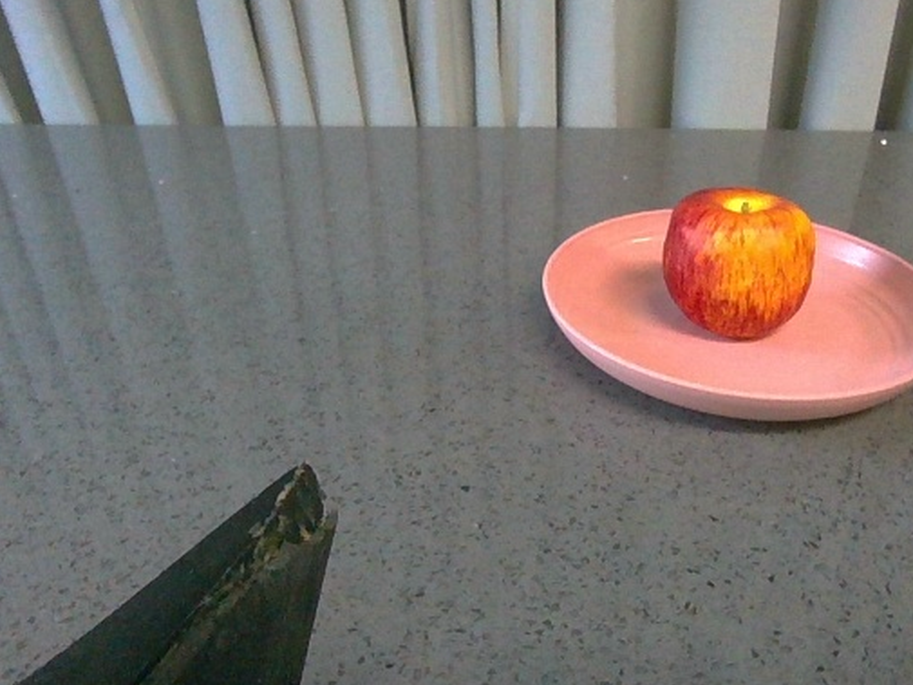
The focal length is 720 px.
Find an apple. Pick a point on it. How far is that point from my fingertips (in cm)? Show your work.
Where the fingertips would meet: at (610, 475), depth ~ 10.2 cm
Apple: at (738, 244), depth ~ 31.7 cm
Forward = object depth - fingertip depth = 31.7 - 10.2 = 21.5 cm
Right of the fingertips ~ 7.5 cm
Down from the fingertips ~ -5.6 cm
Distance = sqrt(forward**2 + right**2 + down**2) = sqrt(21.5**2 + 7.5**2 + (-5.6)**2) = 23.4 cm
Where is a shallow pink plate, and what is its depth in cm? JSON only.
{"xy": [870, 329], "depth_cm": 35.5}
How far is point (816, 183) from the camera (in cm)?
58.3
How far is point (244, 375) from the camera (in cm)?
33.5
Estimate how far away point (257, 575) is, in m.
0.079
